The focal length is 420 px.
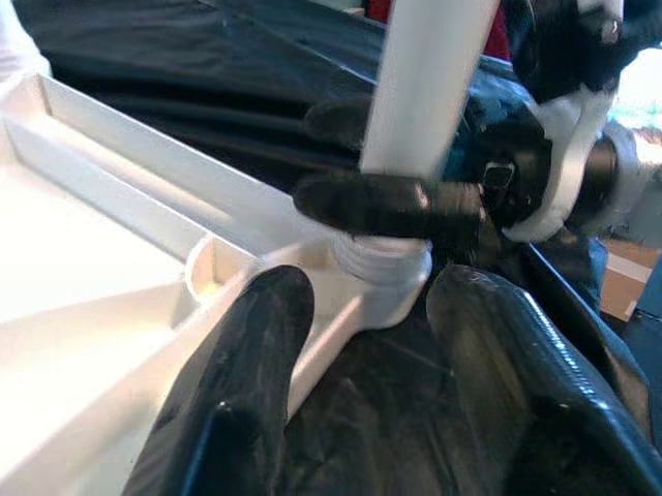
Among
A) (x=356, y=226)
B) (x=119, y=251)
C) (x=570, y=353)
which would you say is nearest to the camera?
(x=570, y=353)

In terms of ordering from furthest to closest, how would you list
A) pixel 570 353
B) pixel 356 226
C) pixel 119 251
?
pixel 119 251
pixel 356 226
pixel 570 353

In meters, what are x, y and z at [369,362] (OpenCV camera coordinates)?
(0.017, 0.058, 0.216)

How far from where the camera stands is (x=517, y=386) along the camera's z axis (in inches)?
2.40

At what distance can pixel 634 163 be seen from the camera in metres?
0.18

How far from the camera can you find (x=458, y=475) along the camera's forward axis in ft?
0.59

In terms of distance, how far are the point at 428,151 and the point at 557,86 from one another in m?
0.05

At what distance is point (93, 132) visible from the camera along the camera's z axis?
28.8 cm

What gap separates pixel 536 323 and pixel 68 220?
0.26 metres

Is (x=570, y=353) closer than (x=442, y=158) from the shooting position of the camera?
Yes

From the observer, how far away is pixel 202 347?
2.70 inches

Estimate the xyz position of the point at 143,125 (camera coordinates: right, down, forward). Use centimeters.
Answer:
(-12.5, -8.0, 26.6)

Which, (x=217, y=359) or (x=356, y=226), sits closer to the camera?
(x=217, y=359)

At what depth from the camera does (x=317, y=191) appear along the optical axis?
0.528ft

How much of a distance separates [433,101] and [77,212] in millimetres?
213

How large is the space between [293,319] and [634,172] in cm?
18.3

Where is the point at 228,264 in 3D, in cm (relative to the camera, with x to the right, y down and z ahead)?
(-5.5, 0.7, 21.3)

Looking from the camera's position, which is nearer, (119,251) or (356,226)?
(356,226)

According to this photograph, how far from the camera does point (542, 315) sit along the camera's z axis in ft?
0.23

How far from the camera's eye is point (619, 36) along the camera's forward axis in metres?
0.14

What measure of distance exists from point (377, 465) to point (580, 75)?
0.18 m

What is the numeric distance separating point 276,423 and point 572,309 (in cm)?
22.4

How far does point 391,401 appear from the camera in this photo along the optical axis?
0.662 ft
